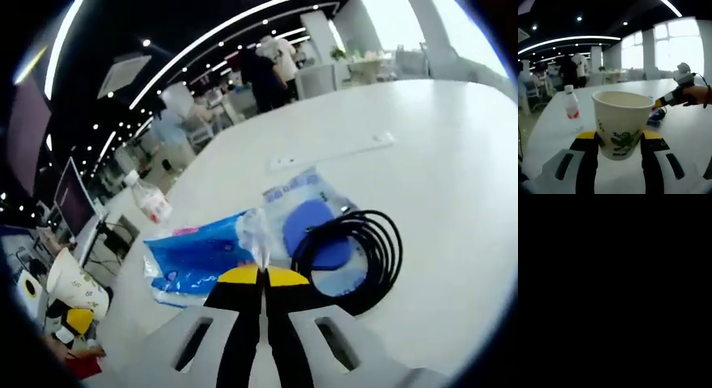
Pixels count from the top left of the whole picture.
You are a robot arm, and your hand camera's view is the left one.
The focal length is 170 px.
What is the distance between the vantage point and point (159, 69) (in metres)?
2.982

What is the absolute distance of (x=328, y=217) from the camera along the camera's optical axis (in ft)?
0.678

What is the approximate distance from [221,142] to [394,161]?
2.373 feet

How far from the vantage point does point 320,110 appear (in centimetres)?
55.9

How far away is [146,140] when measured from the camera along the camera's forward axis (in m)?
4.035

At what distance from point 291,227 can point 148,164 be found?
5421 mm

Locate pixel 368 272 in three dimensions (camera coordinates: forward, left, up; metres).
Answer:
(0.127, -0.100, -0.078)

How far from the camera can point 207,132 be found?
2.632 meters

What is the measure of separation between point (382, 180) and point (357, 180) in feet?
0.144

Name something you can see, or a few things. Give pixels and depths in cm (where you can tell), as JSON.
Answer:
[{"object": "paper cup", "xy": [77, 286]}, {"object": "coiled black cable", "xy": [361, 254]}, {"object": "blue packet", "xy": [194, 257]}, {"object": "water bottle", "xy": [148, 201]}, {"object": "thin white strip", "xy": [332, 151], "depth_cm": 33.0}, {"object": "white table", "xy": [437, 161]}]

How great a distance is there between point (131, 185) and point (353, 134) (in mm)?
486

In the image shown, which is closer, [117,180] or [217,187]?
[217,187]

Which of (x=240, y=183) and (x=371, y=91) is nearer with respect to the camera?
(x=240, y=183)

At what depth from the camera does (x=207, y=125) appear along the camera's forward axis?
2.597 meters

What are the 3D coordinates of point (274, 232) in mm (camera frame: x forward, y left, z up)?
(228, -17, -58)

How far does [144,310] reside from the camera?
20.8 cm

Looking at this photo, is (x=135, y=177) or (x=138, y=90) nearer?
(x=135, y=177)

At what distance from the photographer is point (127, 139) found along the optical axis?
148.04 inches
